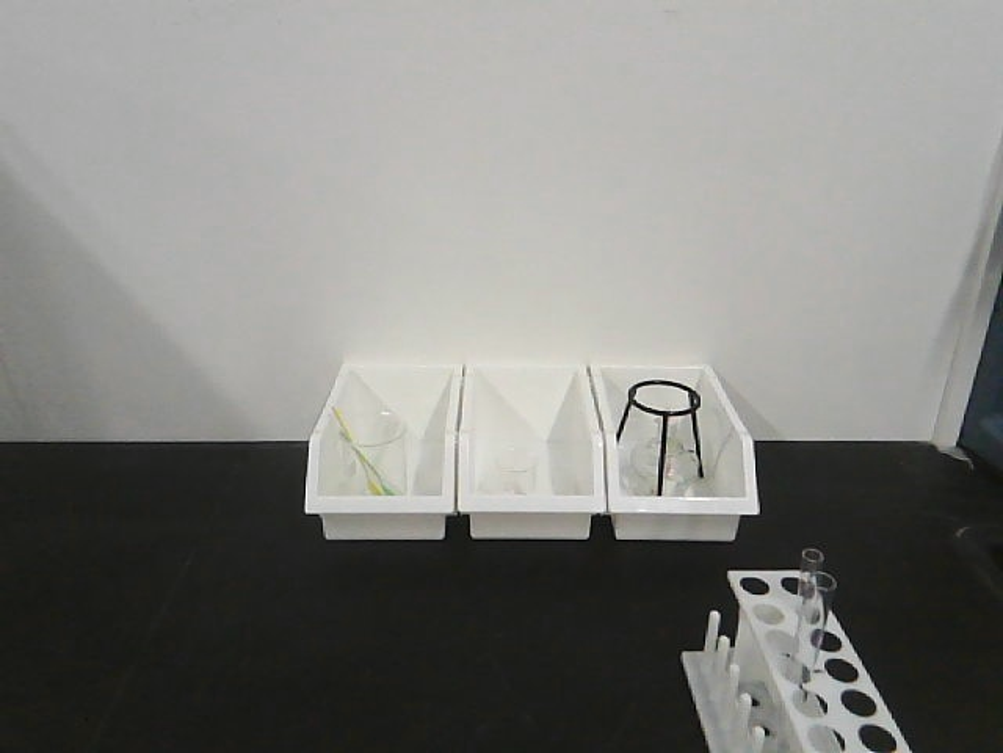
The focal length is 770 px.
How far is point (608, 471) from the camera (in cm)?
81.8
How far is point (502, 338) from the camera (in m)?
0.99
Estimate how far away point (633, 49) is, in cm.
84.9
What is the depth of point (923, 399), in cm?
101.4
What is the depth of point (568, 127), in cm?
87.8
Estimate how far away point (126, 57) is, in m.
0.85
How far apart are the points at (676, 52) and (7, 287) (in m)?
0.84
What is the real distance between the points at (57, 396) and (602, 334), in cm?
71.6
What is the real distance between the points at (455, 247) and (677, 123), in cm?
29.4
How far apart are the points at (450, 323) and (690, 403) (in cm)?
32.1
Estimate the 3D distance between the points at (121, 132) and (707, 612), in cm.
80.8
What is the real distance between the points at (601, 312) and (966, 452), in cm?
50.2
